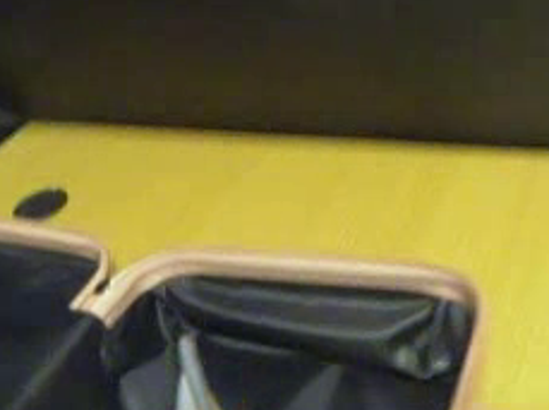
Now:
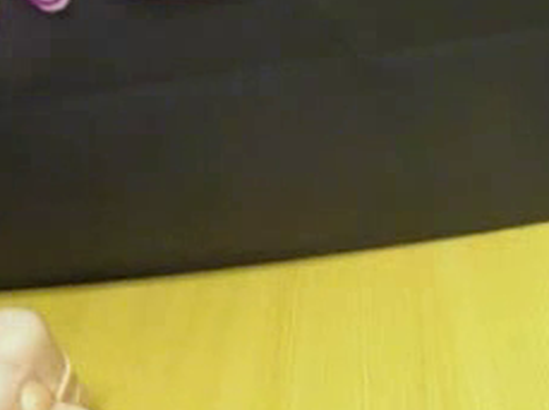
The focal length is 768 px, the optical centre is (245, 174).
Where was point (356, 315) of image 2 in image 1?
out of view
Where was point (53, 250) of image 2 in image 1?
[437, 100]
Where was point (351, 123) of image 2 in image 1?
out of view
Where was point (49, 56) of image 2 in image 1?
out of view
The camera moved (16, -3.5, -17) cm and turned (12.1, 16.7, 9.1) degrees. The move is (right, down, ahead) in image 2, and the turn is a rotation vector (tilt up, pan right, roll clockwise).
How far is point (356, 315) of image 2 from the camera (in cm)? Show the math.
Same point in image 1: out of view, so can't triangulate
Depth by eye ≈ 64.0 cm
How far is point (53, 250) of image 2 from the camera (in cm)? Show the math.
Same point in image 1: (437, 100)
Lens distortion: too large to triangulate
Depth by eye ≈ 72.0 cm
